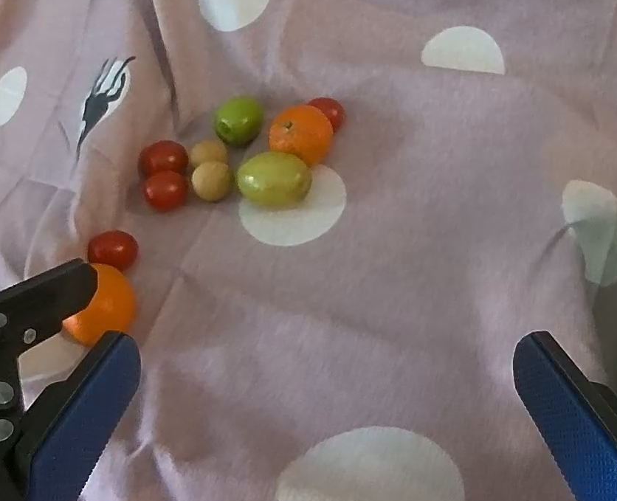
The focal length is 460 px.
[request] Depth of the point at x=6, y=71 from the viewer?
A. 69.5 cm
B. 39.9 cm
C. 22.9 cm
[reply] B
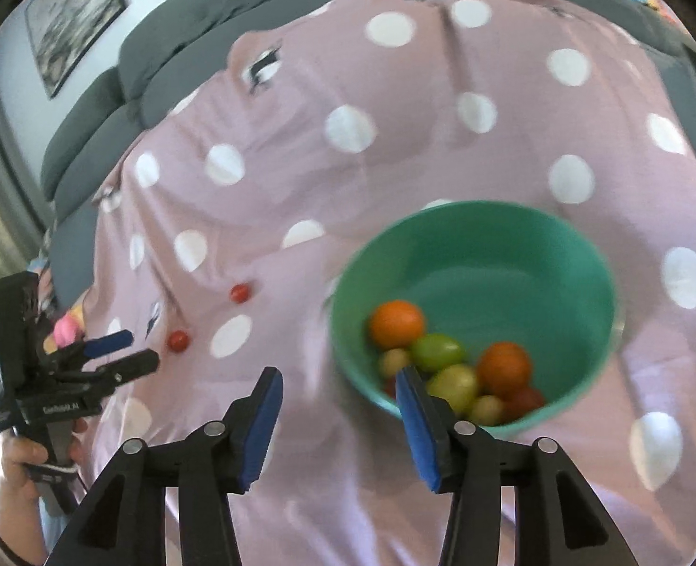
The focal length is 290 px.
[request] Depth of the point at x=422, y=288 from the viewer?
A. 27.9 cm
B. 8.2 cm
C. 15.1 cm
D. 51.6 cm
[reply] A
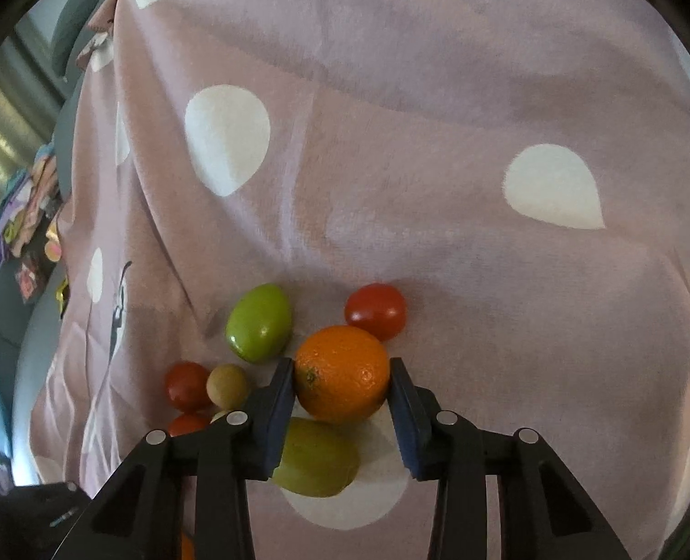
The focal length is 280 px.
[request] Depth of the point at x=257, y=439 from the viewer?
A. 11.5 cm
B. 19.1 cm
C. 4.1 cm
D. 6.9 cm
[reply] D
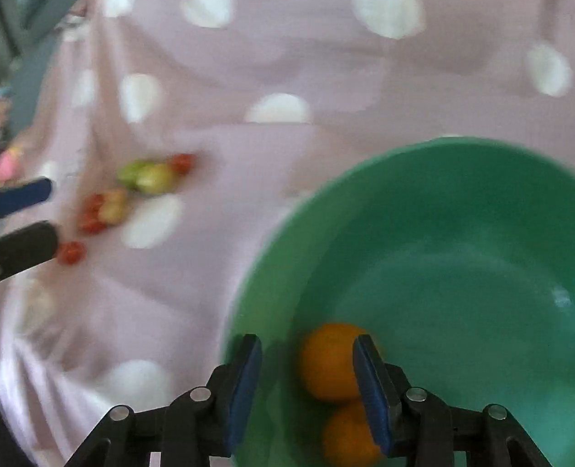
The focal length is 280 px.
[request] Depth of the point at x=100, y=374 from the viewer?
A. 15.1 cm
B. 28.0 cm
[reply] A
